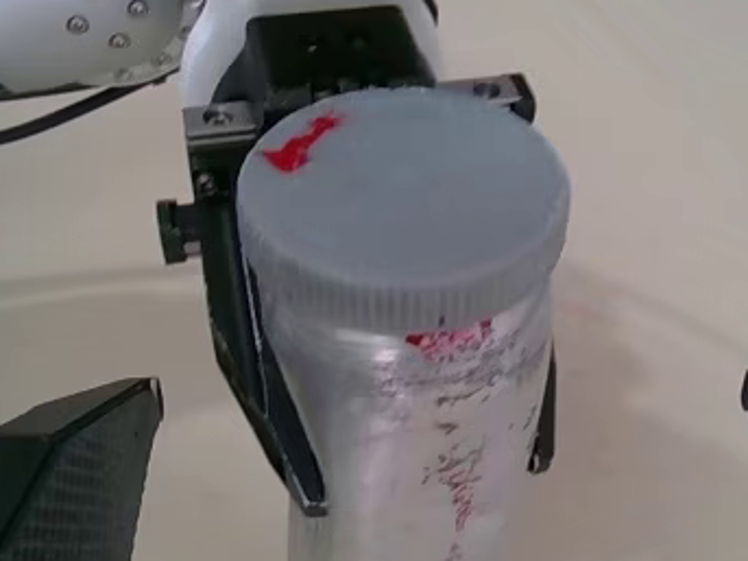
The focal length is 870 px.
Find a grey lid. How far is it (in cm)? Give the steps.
Location: (419, 219)
Endpoints: (238, 211), (568, 211)
Size in the image = 568 - 238 = 330 px
Physical size ≈ 4.9 cm
Distance = focal length × physical size / size in the image = 870 × 4.9 / 330 = 12.9 cm
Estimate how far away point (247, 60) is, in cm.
19.2
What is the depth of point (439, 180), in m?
0.131
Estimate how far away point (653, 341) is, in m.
0.350
